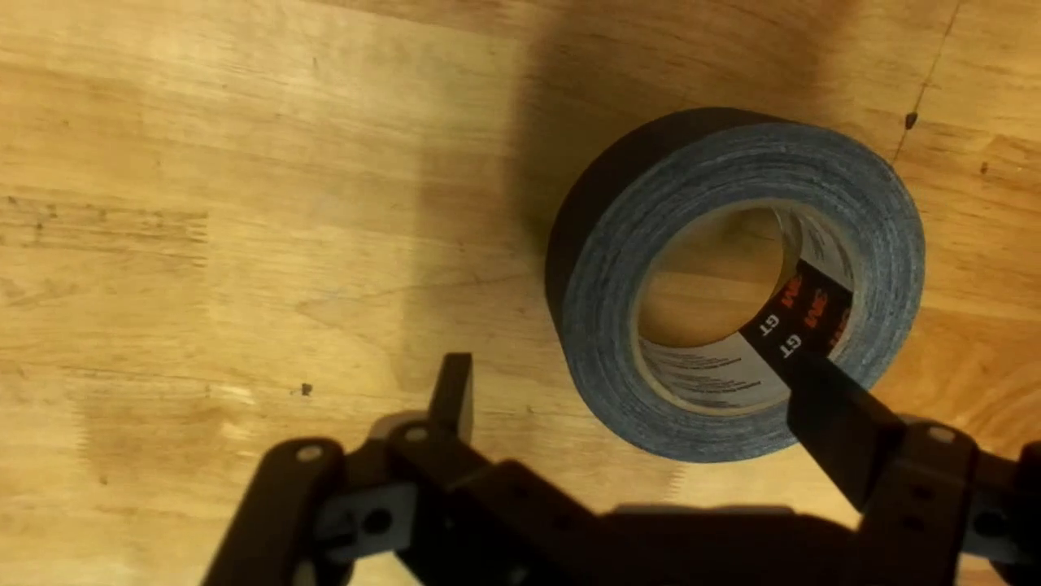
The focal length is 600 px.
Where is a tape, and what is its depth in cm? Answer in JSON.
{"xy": [692, 401], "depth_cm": 22.7}
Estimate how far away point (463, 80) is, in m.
0.214
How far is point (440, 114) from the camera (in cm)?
21.9
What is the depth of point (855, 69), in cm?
22.5
